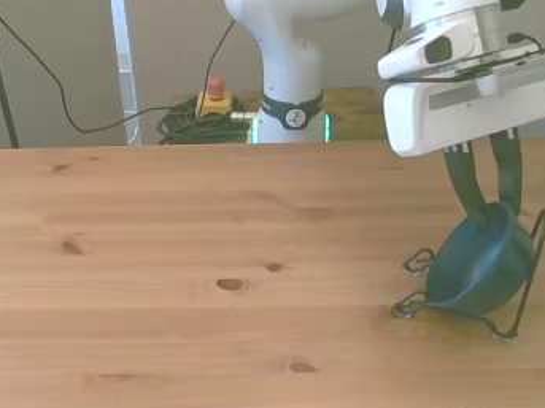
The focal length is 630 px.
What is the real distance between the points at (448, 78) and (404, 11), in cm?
11.0
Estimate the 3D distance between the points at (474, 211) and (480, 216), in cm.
0.8
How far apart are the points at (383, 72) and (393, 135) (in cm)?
6.6
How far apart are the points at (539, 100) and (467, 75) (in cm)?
10.1
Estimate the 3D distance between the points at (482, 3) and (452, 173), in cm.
16.8
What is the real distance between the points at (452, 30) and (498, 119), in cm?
10.9
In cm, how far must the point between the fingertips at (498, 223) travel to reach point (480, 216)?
3.6
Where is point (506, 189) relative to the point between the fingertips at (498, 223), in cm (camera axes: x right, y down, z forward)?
1.1, -3.5, 0.5
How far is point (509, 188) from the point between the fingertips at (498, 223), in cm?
3.9
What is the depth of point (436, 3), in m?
0.61
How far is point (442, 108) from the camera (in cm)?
61.3
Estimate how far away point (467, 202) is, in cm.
64.3
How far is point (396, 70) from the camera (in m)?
0.61
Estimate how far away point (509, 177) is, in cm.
65.6
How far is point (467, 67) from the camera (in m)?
0.62
